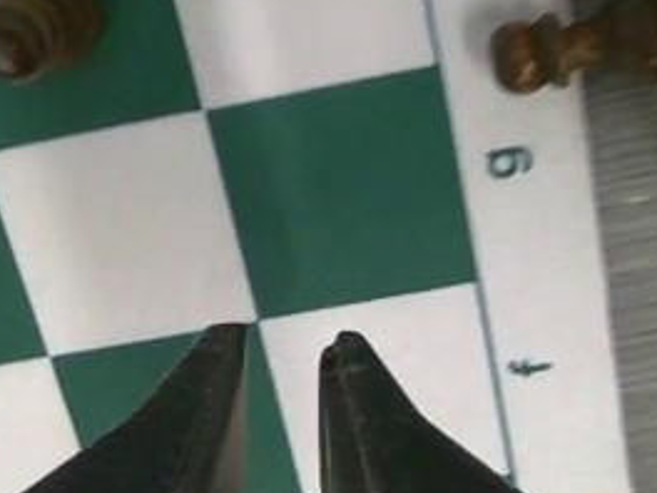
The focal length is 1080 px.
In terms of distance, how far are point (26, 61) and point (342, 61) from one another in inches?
1.90

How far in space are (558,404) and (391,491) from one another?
0.342 ft

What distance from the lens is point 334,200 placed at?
0.566ft

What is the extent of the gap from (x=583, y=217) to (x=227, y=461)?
79 mm

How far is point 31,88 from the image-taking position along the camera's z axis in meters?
0.167

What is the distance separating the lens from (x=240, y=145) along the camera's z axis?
16.9cm

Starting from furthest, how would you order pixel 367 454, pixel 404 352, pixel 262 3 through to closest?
1. pixel 404 352
2. pixel 262 3
3. pixel 367 454

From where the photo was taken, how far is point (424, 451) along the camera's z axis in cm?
9.6

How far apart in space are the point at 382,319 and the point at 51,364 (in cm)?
5.7

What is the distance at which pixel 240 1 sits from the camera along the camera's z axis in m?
0.161

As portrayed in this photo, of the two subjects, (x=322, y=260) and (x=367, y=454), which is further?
(x=322, y=260)

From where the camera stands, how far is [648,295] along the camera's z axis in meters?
0.178

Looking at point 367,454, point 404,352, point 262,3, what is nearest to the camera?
point 367,454

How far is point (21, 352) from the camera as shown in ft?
0.604

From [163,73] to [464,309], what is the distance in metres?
0.062

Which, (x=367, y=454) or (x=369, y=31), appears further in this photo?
(x=369, y=31)

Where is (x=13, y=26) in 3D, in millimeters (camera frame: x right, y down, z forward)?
(-41, -29, 139)

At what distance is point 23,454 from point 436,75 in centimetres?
9.9

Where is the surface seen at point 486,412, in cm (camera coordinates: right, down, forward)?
(2.7, 2.8, 18.6)

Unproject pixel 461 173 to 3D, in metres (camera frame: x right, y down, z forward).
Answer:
(0.021, -0.012, 0.170)

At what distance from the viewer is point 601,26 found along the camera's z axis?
16.0cm

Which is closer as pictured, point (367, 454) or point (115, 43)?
point (367, 454)

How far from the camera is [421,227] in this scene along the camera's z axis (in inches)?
6.85
